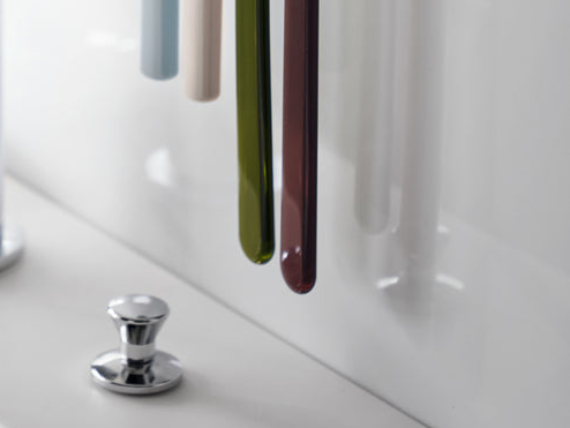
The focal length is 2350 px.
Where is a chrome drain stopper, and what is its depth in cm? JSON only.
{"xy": [136, 348], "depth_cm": 74.5}
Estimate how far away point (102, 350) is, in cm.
77.1
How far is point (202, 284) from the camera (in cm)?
80.7
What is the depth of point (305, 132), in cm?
69.0
